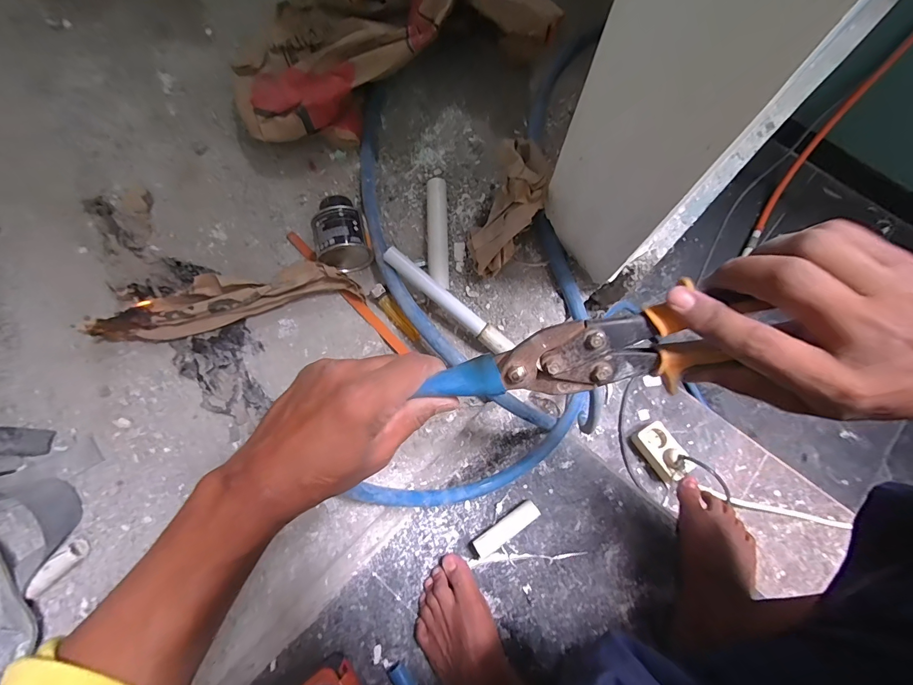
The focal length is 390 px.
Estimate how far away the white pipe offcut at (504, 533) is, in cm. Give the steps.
Edge pixels: (474, 553), (535, 505)
Physical size ≈ 10.8 cm
Size in the image = √((535 − 474)² + (553 − 505)²) = 78 px
Distance = focal length × physical size / size in the image = 390 × 10.8 / 78 = 54.0 cm
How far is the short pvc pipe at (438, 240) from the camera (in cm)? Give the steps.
Edge pixels: (436, 176), (438, 284)
Physical size ≈ 13.8 cm
Size in the image = √((438 − 436)² + (284 − 176)²) = 108 px
Distance = focal length × physical size / size in the image = 390 × 13.8 / 108 = 49.8 cm
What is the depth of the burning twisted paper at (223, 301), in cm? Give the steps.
Edge pixels: (85, 330), (342, 272)
Physical size ≈ 31.3 cm
Size in the image = √((342 − 85)² + (330 − 272)²) = 263 px
Distance = focal length × physical size / size in the image = 390 × 31.3 / 263 = 46.4 cm
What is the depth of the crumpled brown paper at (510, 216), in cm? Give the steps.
Edge pixels: (532, 141), (487, 277)
Physical size ≈ 16.8 cm
Size in the image = √((532 − 487)² + (277 − 141)²) = 143 px
Distance = focal length × physical size / size in the image = 390 × 16.8 / 143 = 45.8 cm
